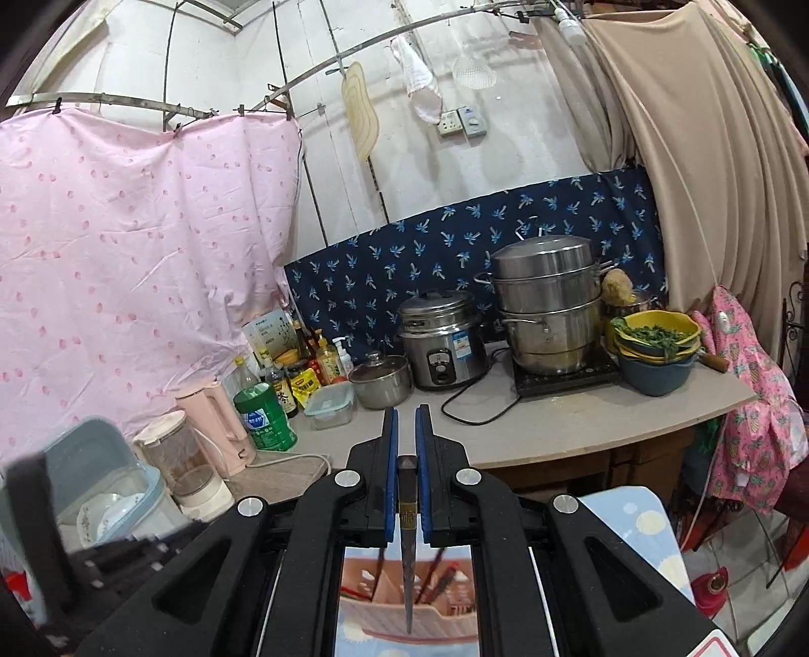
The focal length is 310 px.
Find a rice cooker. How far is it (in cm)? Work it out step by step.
Location: (439, 331)
Endpoints: (404, 345), (480, 333)
Size in the image = √((480 - 404)² + (345 - 333)²) = 77 px
Physical size ≈ 22.6 cm
Depth = focal length × physical size / size in the image = 310 × 22.6 / 77 = 91.0 cm
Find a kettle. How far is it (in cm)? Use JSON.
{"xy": [203, 400], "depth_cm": 62.9}
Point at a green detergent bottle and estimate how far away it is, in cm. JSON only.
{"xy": [257, 405], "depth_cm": 74.8}
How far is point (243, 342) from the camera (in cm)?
105.4
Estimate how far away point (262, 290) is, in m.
1.116
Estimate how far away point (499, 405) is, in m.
0.765
